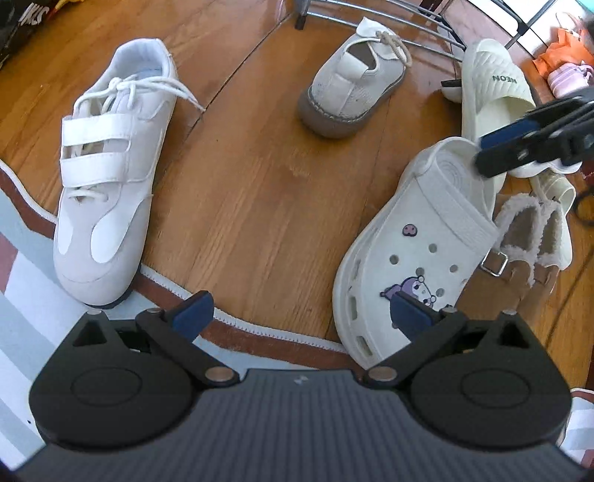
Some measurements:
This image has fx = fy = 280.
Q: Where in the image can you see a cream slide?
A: (493, 96)
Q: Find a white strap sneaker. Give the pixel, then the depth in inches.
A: (108, 174), 6.6 in
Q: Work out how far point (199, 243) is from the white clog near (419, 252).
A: Around 7.8 in
